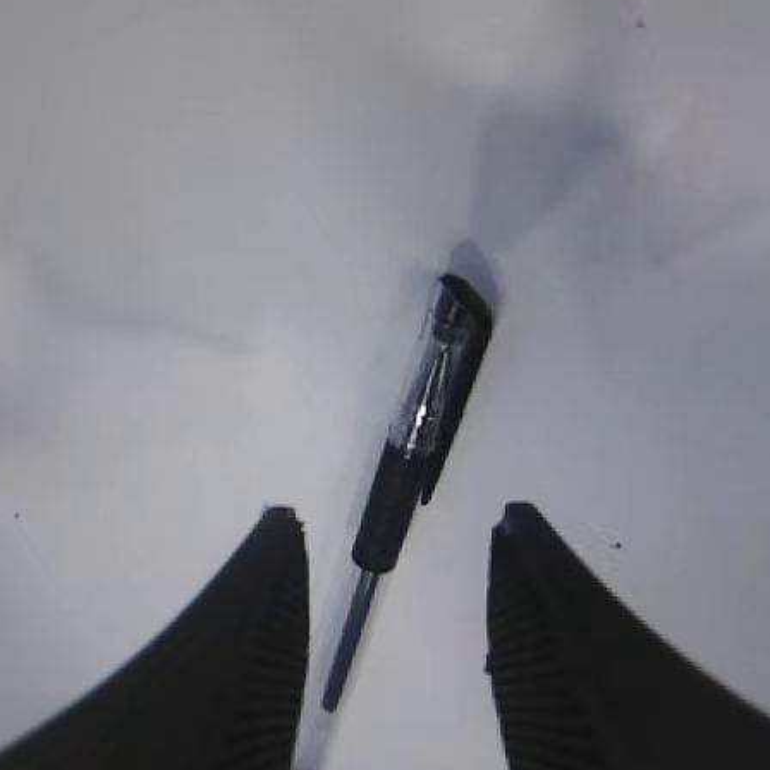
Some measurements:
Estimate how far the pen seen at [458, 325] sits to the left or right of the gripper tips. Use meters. Right: 0.013 meters.
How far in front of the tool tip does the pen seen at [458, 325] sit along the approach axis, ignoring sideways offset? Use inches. 1.9 inches.
